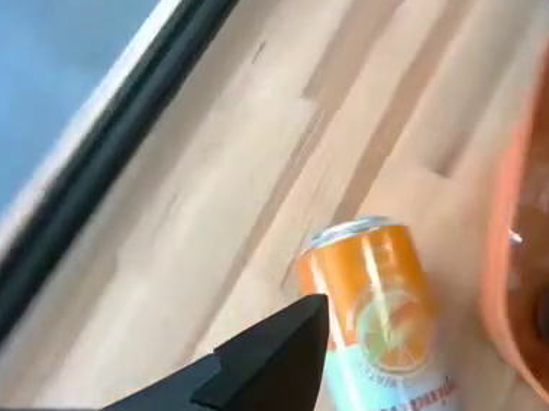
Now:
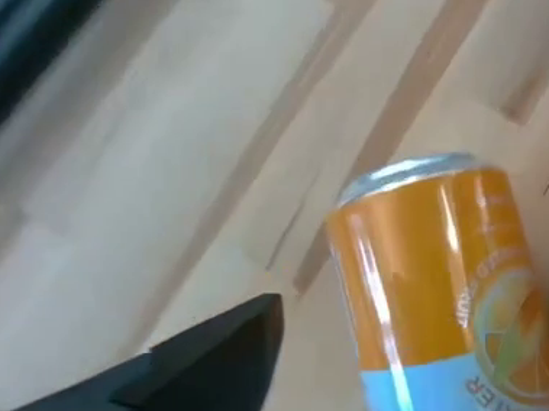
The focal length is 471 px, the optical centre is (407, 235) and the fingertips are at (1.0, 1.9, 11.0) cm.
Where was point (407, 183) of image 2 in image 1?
[343, 237]
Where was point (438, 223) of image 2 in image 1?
[361, 261]
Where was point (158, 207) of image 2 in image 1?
[205, 252]
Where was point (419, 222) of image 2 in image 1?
[349, 261]
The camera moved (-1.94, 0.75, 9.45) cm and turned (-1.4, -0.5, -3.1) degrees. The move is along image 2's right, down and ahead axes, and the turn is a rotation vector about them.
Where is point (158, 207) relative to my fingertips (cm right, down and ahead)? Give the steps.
In image 1: (205, 252)
Lens distortion: small
Without the rotation = (205, 252) rotated by (1.4, 0.5, 3.1) degrees = (210, 230)
Parallax in x = 210 - 158 = 52 px
Pixels from centre = 210 - 407 = -197 px
Depth = (focal length * move right - pixels from centre * move ahead) / parallax = (471 * (-1.94) - (-197) * 9.45) / 52 = (-913.74 - (-1861.65)) / 52 = 947.91 / 52 = 18.2 cm
Right of the camera = (x - centre x) * depth / focal length = (158 - 407) * 18.2 / 471 = -9.6 cm
Down from the camera = (y - centre y) * depth / focal length = (207 - 235) * 18.2 / 471 = -1.1 cm
Offset = (right, down, depth) - fingertips = (-9.6, -1.1, 18.2) - (1.0, 1.9, 11.0) = (-10.6, -3.0, 7.2) cm
Between the fingers? no
